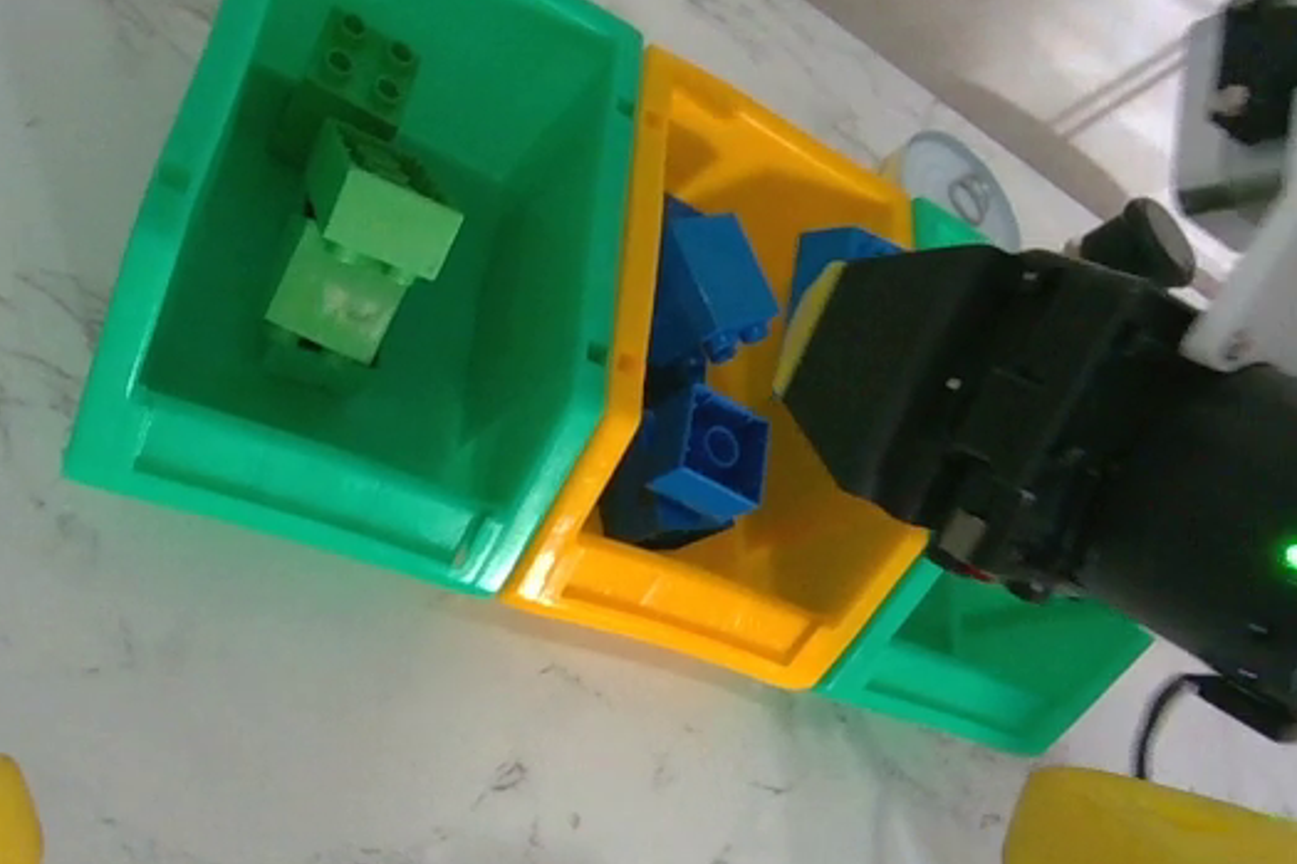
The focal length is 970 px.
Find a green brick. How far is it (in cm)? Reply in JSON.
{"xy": [357, 80], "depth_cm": 29.4}
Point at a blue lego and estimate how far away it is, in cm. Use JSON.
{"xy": [716, 303], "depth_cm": 30.4}
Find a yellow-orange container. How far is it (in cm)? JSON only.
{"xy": [766, 600], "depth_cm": 30.6}
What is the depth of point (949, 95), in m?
0.56
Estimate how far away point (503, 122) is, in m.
0.33
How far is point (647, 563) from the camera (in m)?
0.29
